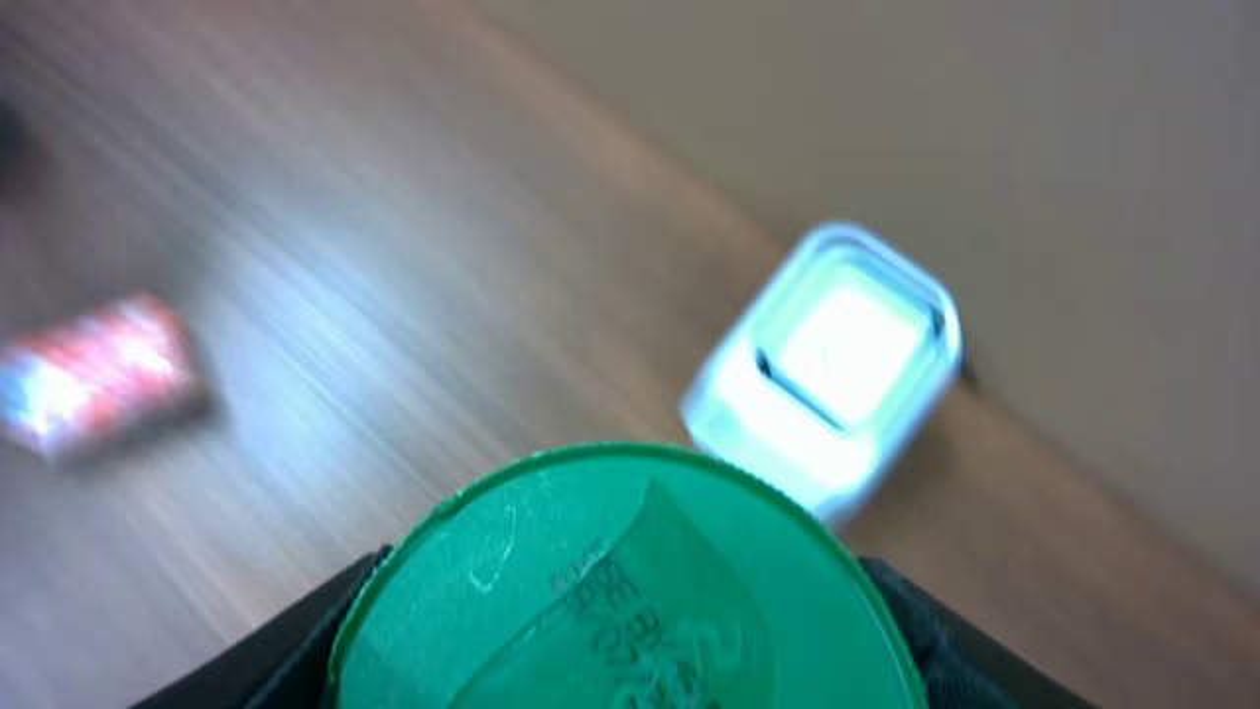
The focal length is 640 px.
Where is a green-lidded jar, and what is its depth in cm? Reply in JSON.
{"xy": [619, 581], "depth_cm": 7.2}
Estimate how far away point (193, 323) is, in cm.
35.4
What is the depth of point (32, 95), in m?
0.410
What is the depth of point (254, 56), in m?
0.453
